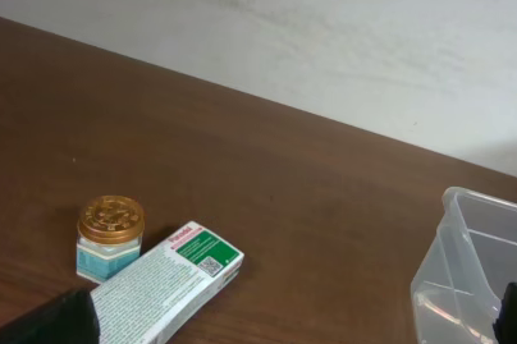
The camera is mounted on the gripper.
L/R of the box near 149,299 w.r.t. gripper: left
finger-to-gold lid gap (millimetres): 209
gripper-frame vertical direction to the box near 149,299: down
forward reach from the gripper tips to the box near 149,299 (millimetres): 115
